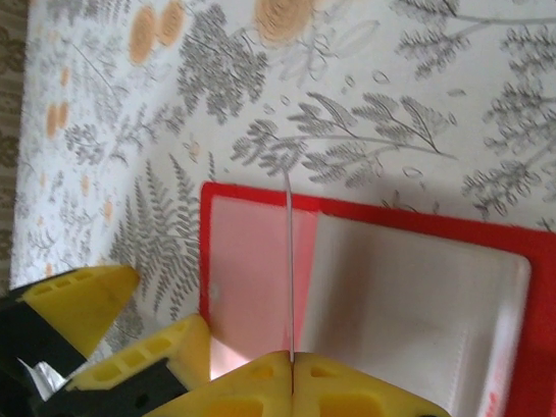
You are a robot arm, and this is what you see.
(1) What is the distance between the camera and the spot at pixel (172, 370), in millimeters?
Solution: 164
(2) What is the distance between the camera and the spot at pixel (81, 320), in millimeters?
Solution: 245
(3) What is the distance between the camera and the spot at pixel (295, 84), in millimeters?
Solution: 172
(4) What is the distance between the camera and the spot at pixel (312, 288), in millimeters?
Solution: 155
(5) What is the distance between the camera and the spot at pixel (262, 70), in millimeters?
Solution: 188
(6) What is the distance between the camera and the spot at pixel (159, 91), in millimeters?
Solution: 261
